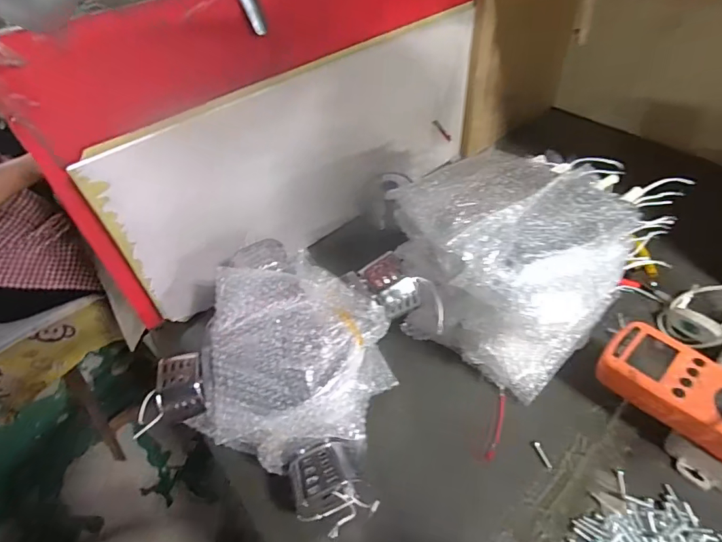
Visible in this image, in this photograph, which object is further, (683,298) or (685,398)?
(683,298)

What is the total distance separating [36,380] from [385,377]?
778 millimetres

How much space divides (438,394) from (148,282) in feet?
1.074

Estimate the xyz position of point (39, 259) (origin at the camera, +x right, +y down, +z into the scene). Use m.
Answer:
(-0.645, -0.024, 0.861)

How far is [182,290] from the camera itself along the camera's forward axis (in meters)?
0.514

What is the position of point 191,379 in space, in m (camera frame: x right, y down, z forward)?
(-0.152, 0.096, 0.392)

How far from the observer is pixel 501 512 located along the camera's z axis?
372 millimetres

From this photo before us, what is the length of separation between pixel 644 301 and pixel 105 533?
1.289 metres

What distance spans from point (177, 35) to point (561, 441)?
1.696 ft

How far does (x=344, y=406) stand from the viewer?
365 mm

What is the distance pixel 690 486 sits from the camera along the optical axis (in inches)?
14.62

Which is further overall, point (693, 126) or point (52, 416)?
point (52, 416)

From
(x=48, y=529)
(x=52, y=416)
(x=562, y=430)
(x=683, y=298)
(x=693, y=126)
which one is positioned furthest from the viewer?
(x=52, y=416)

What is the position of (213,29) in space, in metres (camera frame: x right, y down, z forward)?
(-0.141, -0.232, 0.402)

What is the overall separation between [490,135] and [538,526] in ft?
1.912

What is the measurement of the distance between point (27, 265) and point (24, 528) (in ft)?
2.453

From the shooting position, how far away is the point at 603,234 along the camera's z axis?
348 mm

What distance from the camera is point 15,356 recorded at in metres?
0.837

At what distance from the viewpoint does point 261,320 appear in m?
0.386

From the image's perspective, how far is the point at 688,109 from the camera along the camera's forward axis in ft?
2.222

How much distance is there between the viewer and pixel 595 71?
0.744m

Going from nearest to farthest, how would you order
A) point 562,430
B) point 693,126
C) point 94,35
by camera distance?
point 94,35 < point 562,430 < point 693,126

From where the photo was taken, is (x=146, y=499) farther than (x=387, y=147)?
Yes
